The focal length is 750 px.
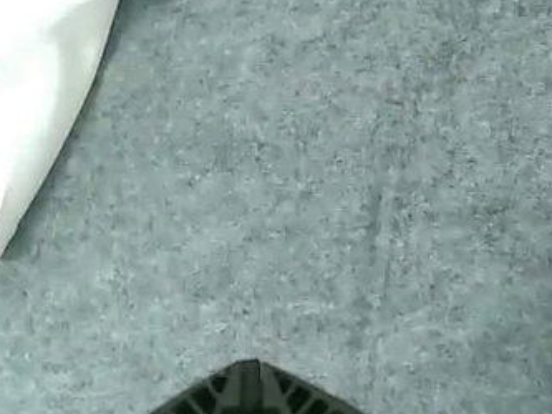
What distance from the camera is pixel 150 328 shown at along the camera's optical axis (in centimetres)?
29.0

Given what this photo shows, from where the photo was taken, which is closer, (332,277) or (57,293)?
(332,277)

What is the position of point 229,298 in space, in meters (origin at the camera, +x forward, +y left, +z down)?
(0.282, 0.018, 0.035)

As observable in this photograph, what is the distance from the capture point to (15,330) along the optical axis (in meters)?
0.31

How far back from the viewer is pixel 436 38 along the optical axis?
11.30 inches

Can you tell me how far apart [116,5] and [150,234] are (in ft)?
0.35

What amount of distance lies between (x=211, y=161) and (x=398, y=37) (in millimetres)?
89

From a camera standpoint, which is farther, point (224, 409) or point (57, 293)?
point (57, 293)

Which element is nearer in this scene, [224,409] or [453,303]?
[224,409]

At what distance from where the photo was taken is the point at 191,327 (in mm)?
284

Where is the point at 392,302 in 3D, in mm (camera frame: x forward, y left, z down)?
(259, -41, 33)

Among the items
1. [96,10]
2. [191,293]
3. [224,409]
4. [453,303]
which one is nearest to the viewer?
[224,409]

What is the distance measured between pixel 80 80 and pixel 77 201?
0.173 feet

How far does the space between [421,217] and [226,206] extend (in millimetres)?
78

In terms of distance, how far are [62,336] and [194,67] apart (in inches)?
4.92

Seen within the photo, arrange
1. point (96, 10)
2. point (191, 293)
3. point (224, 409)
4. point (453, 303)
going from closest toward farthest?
point (224, 409), point (453, 303), point (191, 293), point (96, 10)

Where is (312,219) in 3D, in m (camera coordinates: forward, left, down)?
(0.281, -0.014, 0.005)

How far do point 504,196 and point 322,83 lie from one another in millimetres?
86

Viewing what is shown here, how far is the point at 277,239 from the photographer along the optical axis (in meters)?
0.28

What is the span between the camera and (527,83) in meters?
0.27

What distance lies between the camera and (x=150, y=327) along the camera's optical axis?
0.29 meters

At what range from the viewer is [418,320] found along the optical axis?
0.832 ft

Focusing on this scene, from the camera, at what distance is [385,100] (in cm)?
28.7
